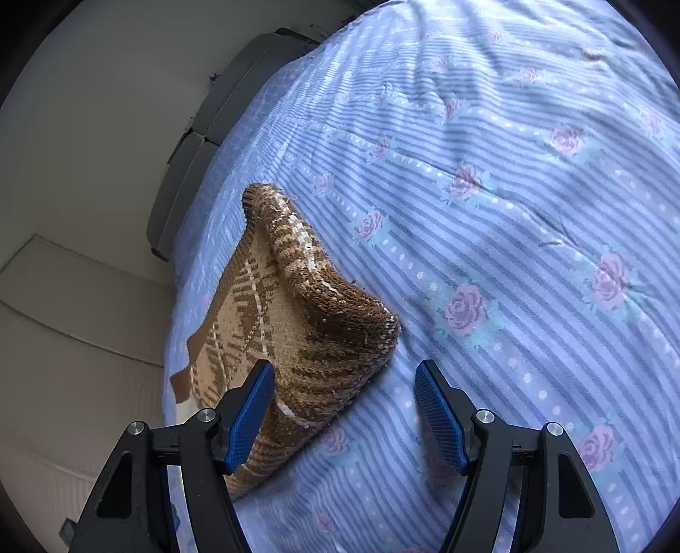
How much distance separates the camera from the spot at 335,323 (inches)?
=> 4.0 in.
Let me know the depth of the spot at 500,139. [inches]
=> 4.1 in.
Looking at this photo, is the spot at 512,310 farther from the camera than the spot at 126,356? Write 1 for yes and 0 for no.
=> 0
